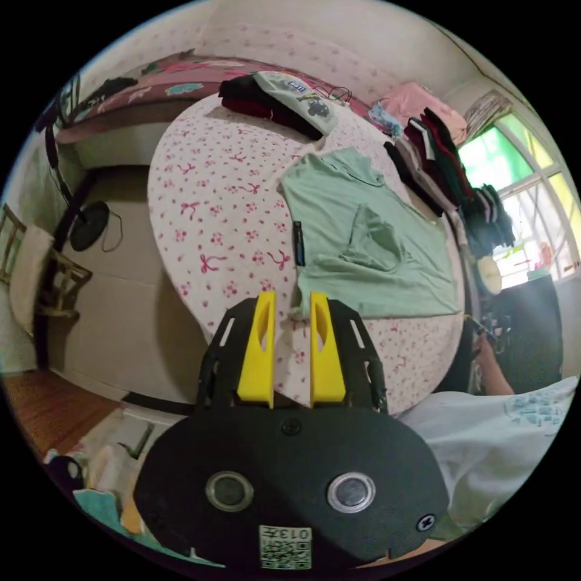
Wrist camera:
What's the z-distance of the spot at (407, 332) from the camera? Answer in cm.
34.5 centimeters

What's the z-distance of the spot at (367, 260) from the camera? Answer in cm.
31.4 centimeters

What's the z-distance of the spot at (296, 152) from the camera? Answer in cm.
31.9 centimeters

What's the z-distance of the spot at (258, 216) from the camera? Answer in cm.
24.9 centimeters

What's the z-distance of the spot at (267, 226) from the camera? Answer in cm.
25.3 centimeters

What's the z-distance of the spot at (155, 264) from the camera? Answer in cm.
87.9 centimeters

